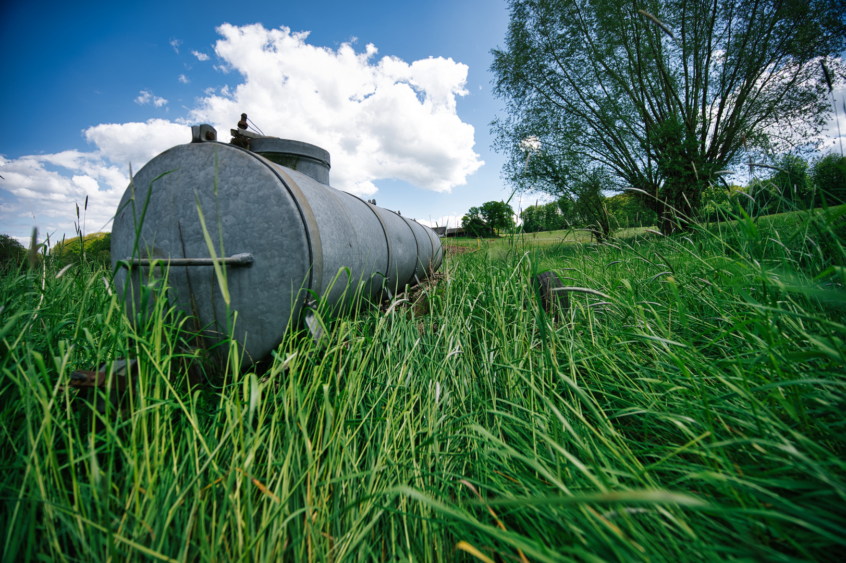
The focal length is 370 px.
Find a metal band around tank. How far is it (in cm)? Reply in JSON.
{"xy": [306, 220], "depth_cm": 212.9}
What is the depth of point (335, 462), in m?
1.590
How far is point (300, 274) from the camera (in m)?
2.112
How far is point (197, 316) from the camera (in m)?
2.180
